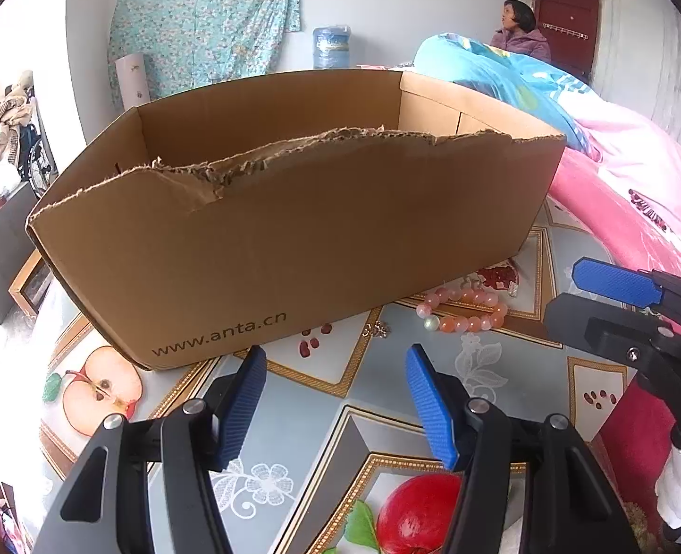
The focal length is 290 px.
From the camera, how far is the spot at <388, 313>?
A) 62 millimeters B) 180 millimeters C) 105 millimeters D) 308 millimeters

B)

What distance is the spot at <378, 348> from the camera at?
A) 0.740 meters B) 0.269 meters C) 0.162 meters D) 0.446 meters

C)

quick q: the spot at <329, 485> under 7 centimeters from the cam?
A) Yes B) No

B)

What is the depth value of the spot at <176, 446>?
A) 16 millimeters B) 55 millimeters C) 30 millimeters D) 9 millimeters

B)

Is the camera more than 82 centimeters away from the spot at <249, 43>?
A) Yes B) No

A)

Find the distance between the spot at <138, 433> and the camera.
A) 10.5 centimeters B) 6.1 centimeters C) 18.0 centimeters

B)

